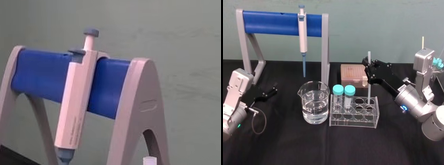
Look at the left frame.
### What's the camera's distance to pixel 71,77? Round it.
Close to 37 cm.

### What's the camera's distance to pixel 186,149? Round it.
Close to 75 cm.

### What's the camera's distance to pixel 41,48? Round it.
Close to 112 cm.

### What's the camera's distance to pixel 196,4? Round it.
Close to 70 cm.

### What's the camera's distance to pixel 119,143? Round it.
Close to 33 cm.

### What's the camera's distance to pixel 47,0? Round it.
Close to 106 cm.

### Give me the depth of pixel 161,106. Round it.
Approximately 36 cm.

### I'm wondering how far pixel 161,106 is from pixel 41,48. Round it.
About 83 cm, straight-line.

